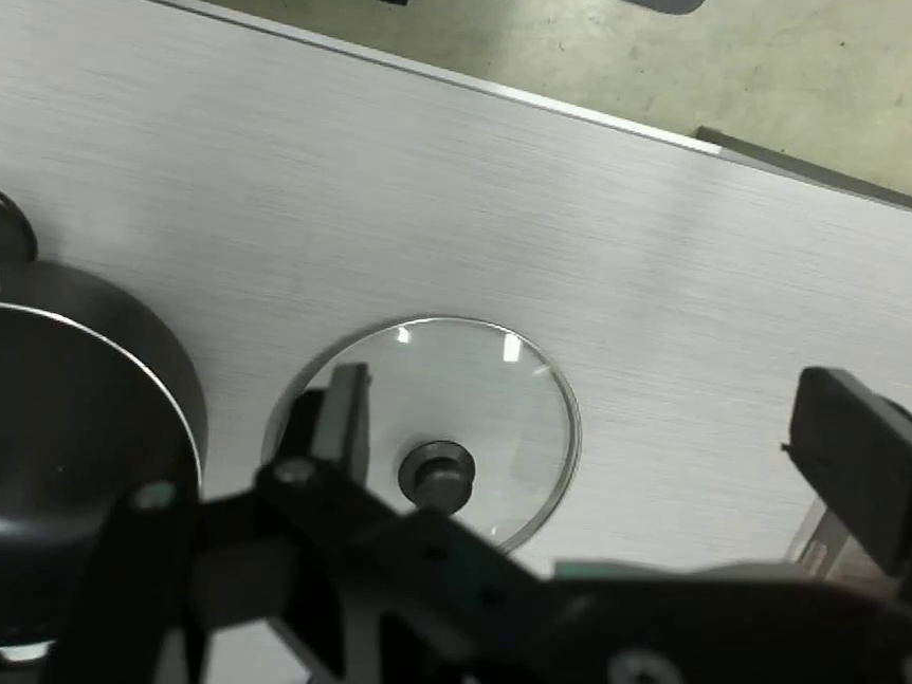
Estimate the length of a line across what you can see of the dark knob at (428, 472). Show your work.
True span ≈ 6.0 cm
Endpoints: (400, 466), (472, 483)
Span in pixels = √((472 - 400)² + (483 - 466)²) = 74 px
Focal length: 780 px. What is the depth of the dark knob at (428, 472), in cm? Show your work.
Distance from the camera = focal length · true span / span in pixels = 780 · 6.0 / 74 = 63.2 cm
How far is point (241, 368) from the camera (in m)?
0.574
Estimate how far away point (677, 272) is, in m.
0.607
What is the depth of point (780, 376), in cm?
66.2
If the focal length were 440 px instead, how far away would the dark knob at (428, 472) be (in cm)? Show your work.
Distance from the camera = focal length · true span / span in pixels = 440 · 6.0 / 74 = 35.7 cm
